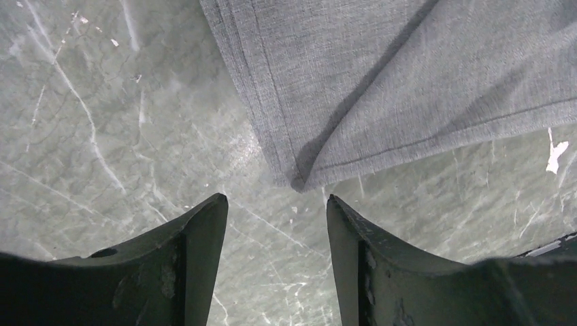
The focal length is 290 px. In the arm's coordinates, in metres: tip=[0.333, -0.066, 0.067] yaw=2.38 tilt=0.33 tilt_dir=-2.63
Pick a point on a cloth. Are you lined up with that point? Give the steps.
Cloth: pixel (381, 81)
Going straight down, the gripper lands at: (270, 143)
Error right in the image ≈ 0.067 m
Error up in the image ≈ 0.042 m
Image right, in the arm's axes = (cos(yaw), sin(yaw)) = (cos(2.38), sin(2.38)) = (-0.724, 0.690)
Image up, in the arm's axes = (-sin(yaw), cos(yaw)) = (-0.690, -0.724)
Move = error right · image right + error up · image up = 0.067 · (-0.724, 0.690) + 0.042 · (-0.690, -0.724) = (-0.077, 0.016) m
Goal = tip + move = (0.333, -0.066) + (-0.077, 0.016) = (0.256, -0.050) m
Length of the move = √((-0.077)² + 0.016²) = 0.079 m
Lined up (within 0.02 m)? 0.079 ≥ 0.02, so no
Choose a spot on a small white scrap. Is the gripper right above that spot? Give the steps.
Small white scrap: pixel (558, 149)
Going straight down, the gripper lands at: (270, 143)
Error right in the image ≈ 0.227 m
Error up in the image ≈ -0.017 m
Image right, in the arm's axes = (cos(yaw), sin(yaw)) = (cos(2.38), sin(2.38)) = (-0.724, 0.690)
Image up, in the arm's axes = (-sin(yaw), cos(yaw)) = (-0.690, -0.724)
Move = error right · image right + error up · image up = 0.227 · (-0.724, 0.690) + (-0.017) · (-0.690, -0.724) = (-0.153, 0.169) m
Goal = tip + move = (0.333, -0.066) + (-0.153, 0.169) = (0.180, 0.103) m
Length of the move = √((-0.153)² + 0.169²) = 0.228 m
Lined up (within 0.02 m)? 0.228 ≥ 0.02, so no
